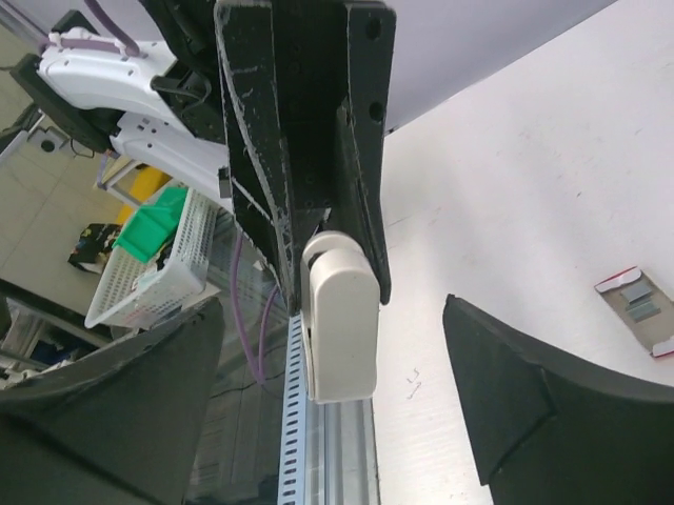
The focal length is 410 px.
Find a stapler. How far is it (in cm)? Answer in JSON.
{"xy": [339, 317], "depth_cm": 13.7}
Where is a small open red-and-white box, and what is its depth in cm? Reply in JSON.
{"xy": [637, 307], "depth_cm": 34.1}
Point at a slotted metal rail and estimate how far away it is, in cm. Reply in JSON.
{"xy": [301, 441], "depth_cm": 47.5}
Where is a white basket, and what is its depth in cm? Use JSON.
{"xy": [147, 263], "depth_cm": 89.3}
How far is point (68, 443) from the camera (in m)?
0.06
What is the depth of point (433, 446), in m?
0.38
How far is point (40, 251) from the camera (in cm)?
212.6
